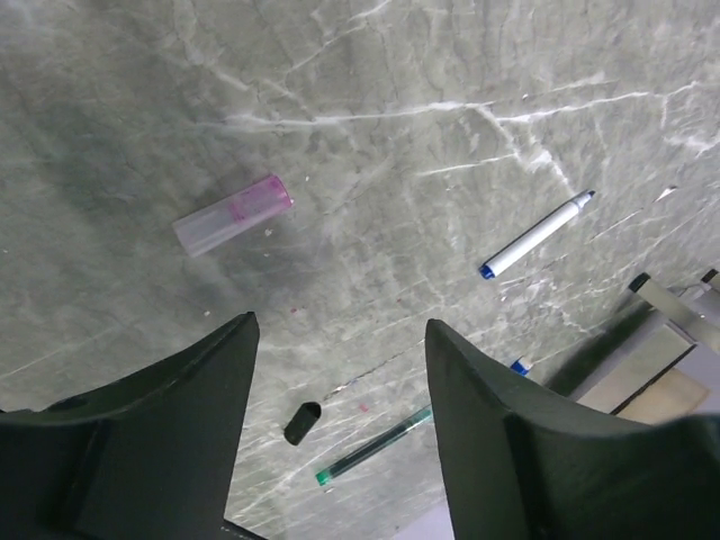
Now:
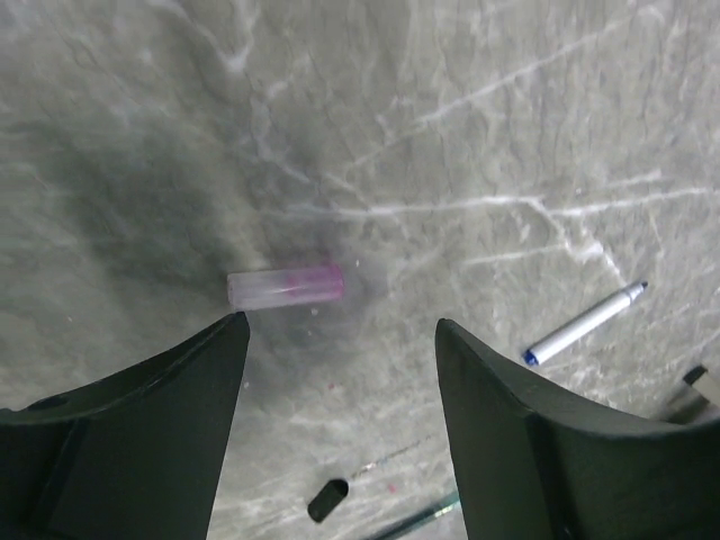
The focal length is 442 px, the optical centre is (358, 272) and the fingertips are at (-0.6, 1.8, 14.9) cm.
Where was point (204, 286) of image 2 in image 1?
[148, 209]
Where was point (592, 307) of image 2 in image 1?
[543, 218]
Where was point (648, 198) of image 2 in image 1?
[593, 102]
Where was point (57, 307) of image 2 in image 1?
out of view
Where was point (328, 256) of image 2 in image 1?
[276, 171]
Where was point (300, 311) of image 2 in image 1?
[254, 232]
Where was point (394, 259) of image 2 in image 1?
[344, 173]
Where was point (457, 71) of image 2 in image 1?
out of view
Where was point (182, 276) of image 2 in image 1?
[123, 199]
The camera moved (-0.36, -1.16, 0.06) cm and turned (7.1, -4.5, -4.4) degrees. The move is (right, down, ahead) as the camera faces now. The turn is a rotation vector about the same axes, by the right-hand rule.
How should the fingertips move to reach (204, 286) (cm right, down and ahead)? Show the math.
Match in image 1: (148, 209)
Lens distortion: small
With the camera's turn undone = (148, 209) rotated by (-7.1, 4.5, 4.4) degrees = (194, 251)
Disparity in y = 251 − 286 = -35 px
Pixels from centre = 251 − 272 = -21 px
Depth = (focal length × move down − pixels from centre × move ahead) ÷ disparity = (442 × (-1.16) − (-21) × 0.06) ÷ (-35) = (-512.72 − (-1.26)) ÷ (-35) = -511.46 ÷ (-35) = 14.6 cm
Right of the camera = (x − centre x) × depth ÷ focal length = (204 − 358) × 14.6 ÷ 442 = -5.1 cm
Down from the camera = (y − centre y) × depth ÷ focal length = (286 − 272) × 14.6 ÷ 442 = 0.5 cm
From the fingertips = (right, down, depth) − fingertips = (-5.1, 0.5, 14.6) − (-0.6, 1.8, 14.9) = (-4.5, -1.3, -0.3) cm
Would closing now pinch that exact spot? maybe
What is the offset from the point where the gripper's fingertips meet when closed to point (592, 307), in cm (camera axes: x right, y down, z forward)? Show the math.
Match in image 1: (543, 218)
Lens distortion: small
With the camera's turn undone = (543, 218) rotated by (-7.1, 4.5, 4.4) degrees = (586, 288)
Disparity in y = 288 − 307 = -19 px
Pixels from centre = 288 − 272 = 16 px
Depth = (focal length × move down − pixels from centre × move ahead) ÷ disparity = (442 × (-1.16) − 16 × 0.06) ÷ (-19) = (-512.72 − 0.96) ÷ (-19) = -513.68 ÷ (-19) = 27.0 cm
Right of the camera ≈ 14.4 cm
Down from the camera ≈ 2.2 cm
From the fingertips = (right, down, depth) − fingertips = (14.4, 2.2, 27.0) − (-0.6, 1.8, 14.9) = (15.0, 0.4, 12.1) cm
Would closing now pinch that exact spot? no
